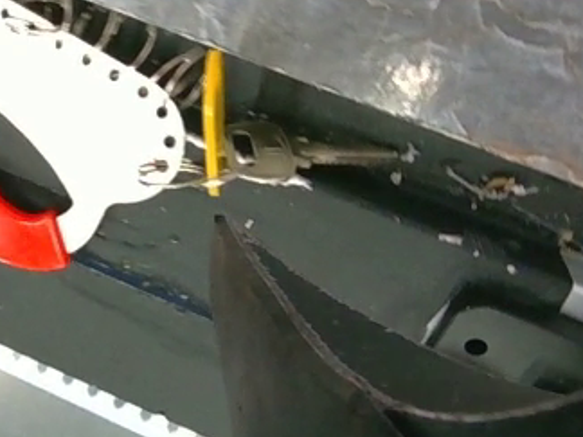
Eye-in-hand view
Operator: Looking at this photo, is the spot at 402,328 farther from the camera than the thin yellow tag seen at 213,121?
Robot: yes
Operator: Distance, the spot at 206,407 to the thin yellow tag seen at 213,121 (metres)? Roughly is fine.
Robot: I get 0.12 metres.
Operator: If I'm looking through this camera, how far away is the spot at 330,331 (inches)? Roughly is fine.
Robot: Around 4 inches.
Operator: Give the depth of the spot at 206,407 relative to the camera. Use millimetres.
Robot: The spot at 206,407 sits about 286 millimetres away.
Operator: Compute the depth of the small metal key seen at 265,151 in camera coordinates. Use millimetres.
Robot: Approximately 237 millimetres.
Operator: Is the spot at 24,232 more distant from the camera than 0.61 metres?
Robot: no
